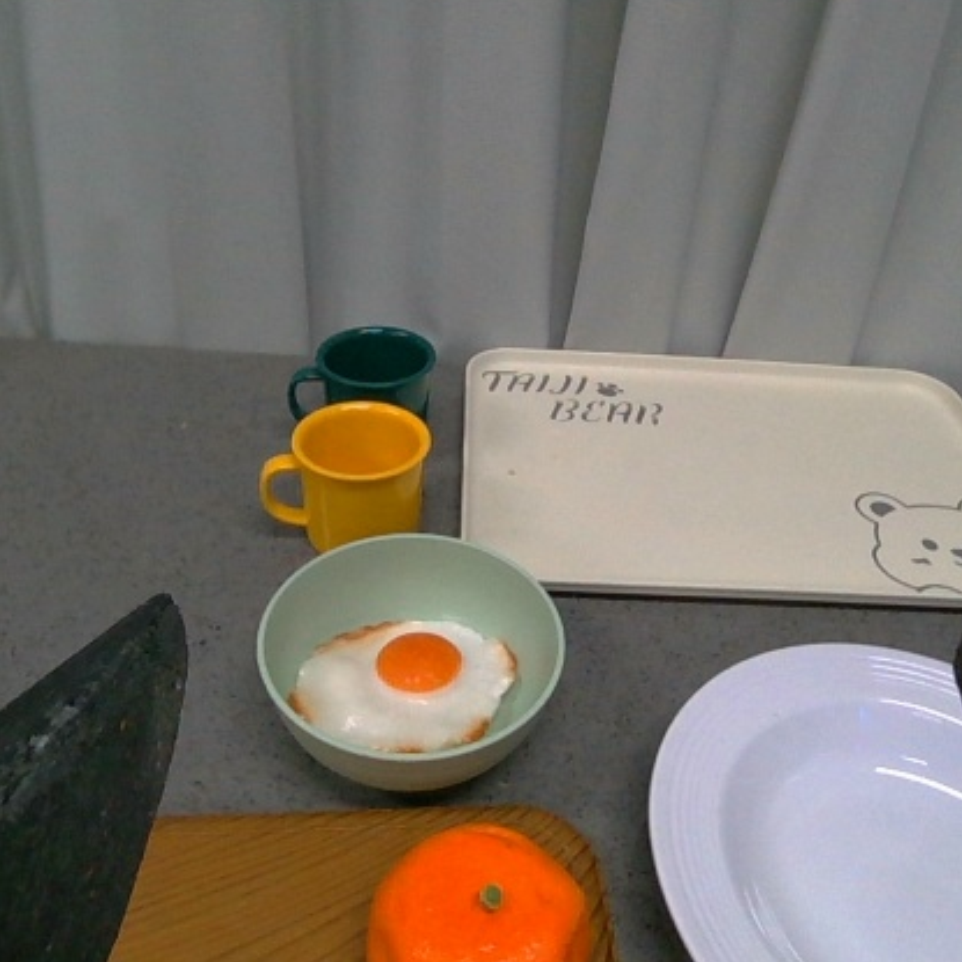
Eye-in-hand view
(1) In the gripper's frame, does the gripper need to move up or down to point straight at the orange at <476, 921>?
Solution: In the gripper frame, pointing straight at the orange at <476, 921> requires the gripper to move down.
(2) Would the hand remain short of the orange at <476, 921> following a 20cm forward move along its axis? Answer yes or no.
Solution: No.
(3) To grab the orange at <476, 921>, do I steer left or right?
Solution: With the gripper as reference, the orange at <476, 921> sits to the left.
